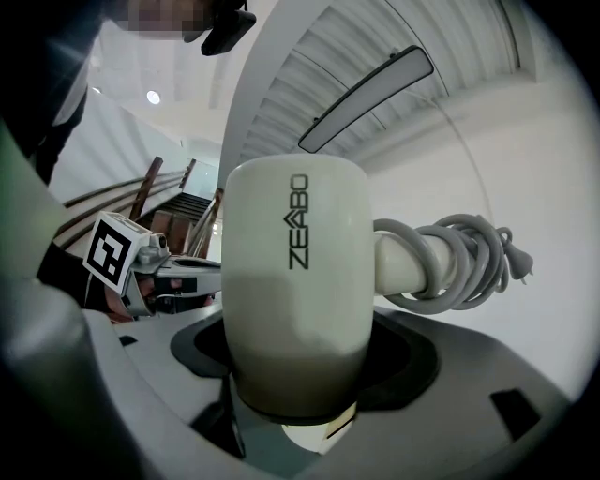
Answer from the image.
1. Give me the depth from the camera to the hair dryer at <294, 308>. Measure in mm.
51
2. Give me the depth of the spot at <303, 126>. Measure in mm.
1256
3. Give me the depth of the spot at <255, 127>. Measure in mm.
1294
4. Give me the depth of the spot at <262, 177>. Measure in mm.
57
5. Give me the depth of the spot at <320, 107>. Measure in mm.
1020
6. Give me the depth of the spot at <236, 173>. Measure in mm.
62
